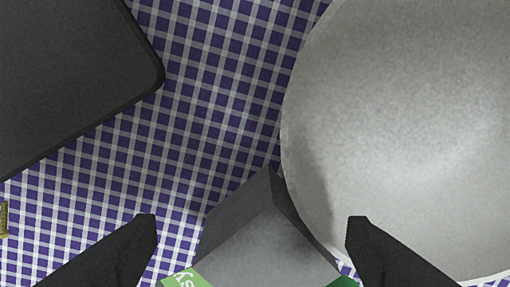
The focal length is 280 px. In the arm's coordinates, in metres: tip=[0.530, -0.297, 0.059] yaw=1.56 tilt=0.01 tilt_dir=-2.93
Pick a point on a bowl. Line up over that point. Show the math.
Bowl: pixel (406, 130)
Going straight down, the gripper lands at: (251, 225)
Gap right in the picture ≈ 0.075 m
Gap up in the picture ≈ 0.029 m
Picture right, in the arm's axes = (cos(yaw), sin(yaw)) = (cos(1.56), sin(1.56)) = (0.011, 1.000)
Picture up, in the arm's axes = (-sin(yaw), cos(yaw)) = (-1.000, 0.011)
Move = gap right × picture right + gap up × picture up = 0.075 × (0.011, 1.000) + 0.029 × (-1.000, 0.011) = (-0.028, 0.075) m
New position = tip + move = (0.530, -0.297) + (-0.028, 0.075) = (0.502, -0.222) m
Distance to move = √((-0.028)² + 0.075²) = 0.080 m
Lined up before moving (within 0.02 m)? 0.080 ≥ 0.02, so no
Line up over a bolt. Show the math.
Bolt: pixel (4, 220)
Going straight down, the gripper lands at: (251, 225)
Gap right in the picture ≈ -0.132 m
Gap up in the picture ≈ -0.023 m
Picture right, in the arm's axes = (cos(yaw), sin(yaw)) = (cos(1.56), sin(1.56)) = (0.011, 1.000)
Picture up, in the arm's axes = (-sin(yaw), cos(yaw)) = (-1.000, 0.011)
Move = gap right × picture right + gap up × picture up = -0.132 × (0.011, 1.000) + (-0.023) × (-1.000, 0.011) = (0.022, -0.132) m
New position = tip + move = (0.530, -0.297) + (0.022, -0.132) = (0.552, -0.429) m
Distance to move = √(0.022² + (-0.132)²) = 0.134 m
Lined up before moving (within 0.02 m)? 0.134 ≥ 0.02, so no
